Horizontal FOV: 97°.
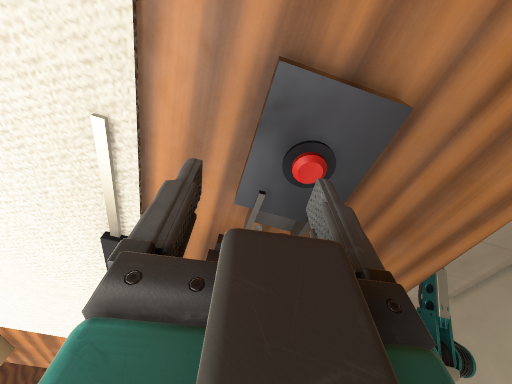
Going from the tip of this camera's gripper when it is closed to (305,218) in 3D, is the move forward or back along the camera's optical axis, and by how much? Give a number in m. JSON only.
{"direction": "forward", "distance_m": 0.072}

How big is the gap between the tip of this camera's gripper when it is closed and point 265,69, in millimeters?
88

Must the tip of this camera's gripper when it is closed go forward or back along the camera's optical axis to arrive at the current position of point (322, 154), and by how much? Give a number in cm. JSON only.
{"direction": "forward", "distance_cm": 2.2}

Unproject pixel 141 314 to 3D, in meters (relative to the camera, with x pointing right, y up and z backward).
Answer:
(-0.029, -0.031, -0.056)

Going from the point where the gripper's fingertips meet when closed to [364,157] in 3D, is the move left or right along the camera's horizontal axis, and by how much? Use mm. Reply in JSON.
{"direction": "right", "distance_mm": 87}

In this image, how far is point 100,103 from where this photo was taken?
0.186 m

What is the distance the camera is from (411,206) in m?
0.240

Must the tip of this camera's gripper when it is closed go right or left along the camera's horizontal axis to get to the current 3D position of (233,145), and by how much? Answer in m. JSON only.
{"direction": "left", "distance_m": 0.022}

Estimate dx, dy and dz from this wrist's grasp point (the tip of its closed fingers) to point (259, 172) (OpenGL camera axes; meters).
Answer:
(0.002, 0.013, -0.041)

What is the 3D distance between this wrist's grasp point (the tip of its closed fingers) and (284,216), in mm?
82

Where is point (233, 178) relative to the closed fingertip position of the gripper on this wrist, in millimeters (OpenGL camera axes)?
(-24, 10, -73)

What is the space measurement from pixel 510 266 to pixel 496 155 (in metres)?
2.001

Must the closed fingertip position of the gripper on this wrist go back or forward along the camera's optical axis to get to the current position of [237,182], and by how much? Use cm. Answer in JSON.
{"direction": "forward", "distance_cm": 7.6}

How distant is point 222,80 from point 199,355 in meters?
0.176

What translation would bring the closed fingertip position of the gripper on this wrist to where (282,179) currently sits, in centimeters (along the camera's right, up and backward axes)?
(2.3, 0.7, -4.4)

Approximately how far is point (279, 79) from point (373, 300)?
0.454 ft

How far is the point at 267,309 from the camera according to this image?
4.0 centimetres

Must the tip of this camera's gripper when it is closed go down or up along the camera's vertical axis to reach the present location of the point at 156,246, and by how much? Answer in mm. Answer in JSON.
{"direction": "down", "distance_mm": 25}

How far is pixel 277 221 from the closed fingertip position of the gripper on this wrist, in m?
0.110

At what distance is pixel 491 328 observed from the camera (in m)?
1.482
